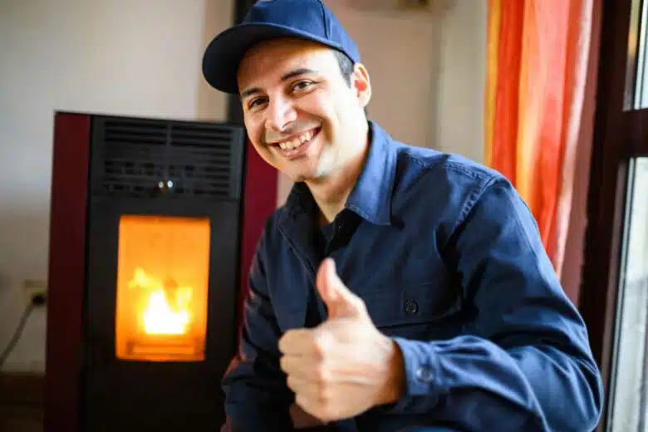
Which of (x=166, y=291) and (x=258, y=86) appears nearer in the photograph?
(x=258, y=86)

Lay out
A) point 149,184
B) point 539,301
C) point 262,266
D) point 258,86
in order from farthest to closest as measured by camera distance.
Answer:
point 149,184 → point 262,266 → point 258,86 → point 539,301

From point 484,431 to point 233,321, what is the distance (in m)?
0.82

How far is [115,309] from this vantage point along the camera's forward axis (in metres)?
1.25

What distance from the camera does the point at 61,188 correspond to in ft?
3.99

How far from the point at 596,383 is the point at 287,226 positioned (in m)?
0.56

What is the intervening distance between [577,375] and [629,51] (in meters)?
0.79

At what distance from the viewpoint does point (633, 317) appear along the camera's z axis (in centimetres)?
111

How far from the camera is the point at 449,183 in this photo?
0.75 metres

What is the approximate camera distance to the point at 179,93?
1666 mm

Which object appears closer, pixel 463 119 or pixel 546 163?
pixel 546 163

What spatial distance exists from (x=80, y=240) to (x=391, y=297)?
2.77ft

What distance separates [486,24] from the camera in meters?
1.54

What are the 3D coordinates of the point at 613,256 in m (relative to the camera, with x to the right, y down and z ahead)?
(0.64, 0.09, 1.09)

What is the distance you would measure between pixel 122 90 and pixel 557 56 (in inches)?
51.8

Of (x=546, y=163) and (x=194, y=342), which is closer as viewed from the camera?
(x=546, y=163)

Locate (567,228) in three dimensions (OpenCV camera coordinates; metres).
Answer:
(0.54, 0.03, 1.10)

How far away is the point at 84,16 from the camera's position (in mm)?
1612

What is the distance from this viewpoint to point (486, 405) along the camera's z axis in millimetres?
563

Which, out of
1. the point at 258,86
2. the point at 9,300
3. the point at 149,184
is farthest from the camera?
the point at 9,300

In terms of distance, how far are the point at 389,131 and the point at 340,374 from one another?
4.44 feet

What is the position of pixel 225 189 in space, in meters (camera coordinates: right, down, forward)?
(-0.25, -0.07, 1.27)

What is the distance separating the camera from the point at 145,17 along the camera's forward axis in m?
1.64
